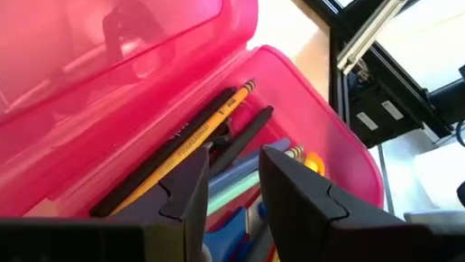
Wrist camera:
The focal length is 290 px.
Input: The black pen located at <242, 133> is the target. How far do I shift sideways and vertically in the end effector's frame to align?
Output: 2.2 centimeters right and 3.5 centimeters down
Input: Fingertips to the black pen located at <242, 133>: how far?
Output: 10.5 centimeters
